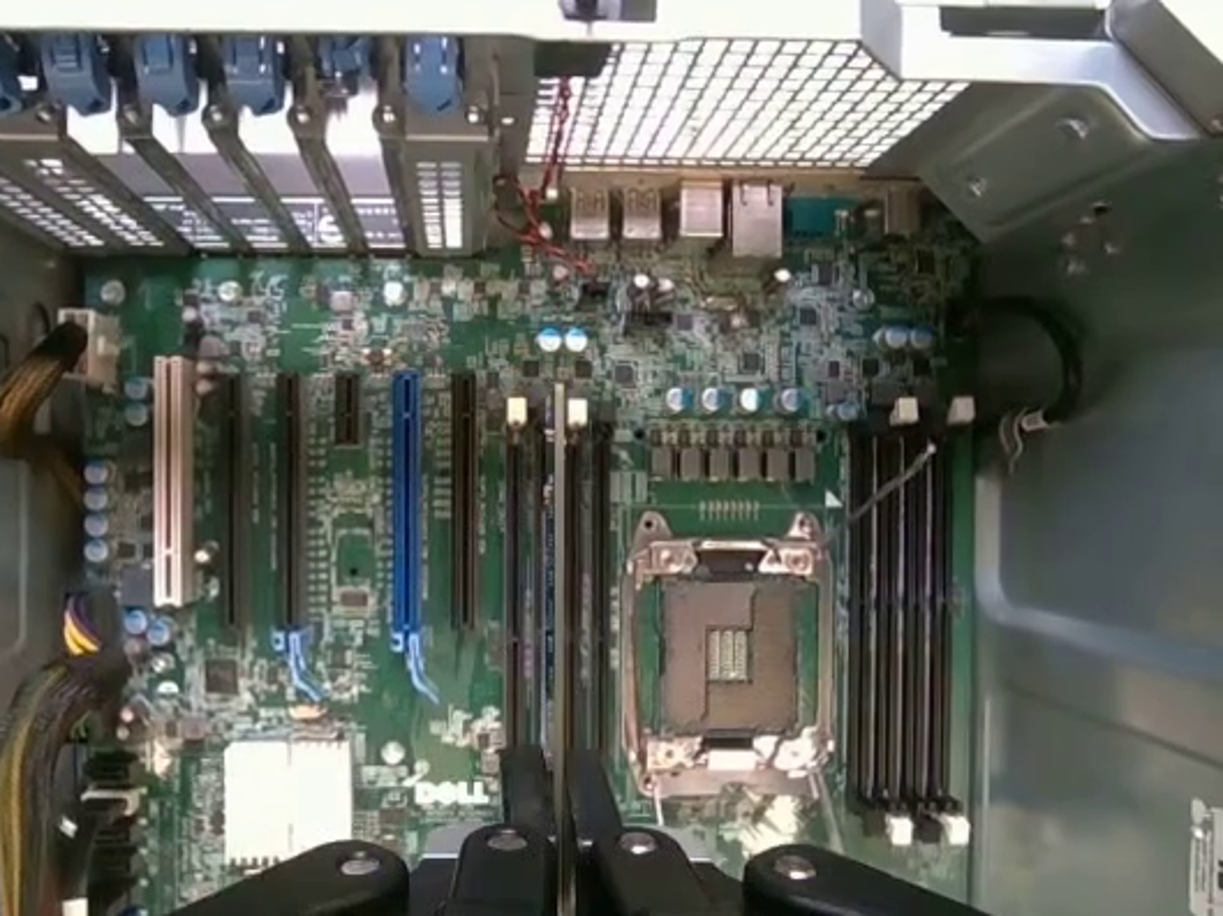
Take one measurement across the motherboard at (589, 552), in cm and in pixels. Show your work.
Actual size ≈ 32.0 cm
Edge pixels: (84, 563), (970, 545)
Size in pixels = √((970 − 84)² + (563 − 545)²) = 886 px
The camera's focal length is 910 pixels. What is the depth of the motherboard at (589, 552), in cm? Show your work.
Distance = focal length × actual size ÷ size in pixels = 910 × 32.0 ÷ 886 = 32.9 cm
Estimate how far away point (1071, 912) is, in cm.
27.7
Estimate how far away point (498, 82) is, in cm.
21.0
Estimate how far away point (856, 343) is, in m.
0.329
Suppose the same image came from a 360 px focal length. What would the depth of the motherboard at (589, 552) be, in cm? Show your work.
Distance = focal length × actual size ÷ size in pixels = 360 × 32.0 ÷ 886 = 13.0 cm
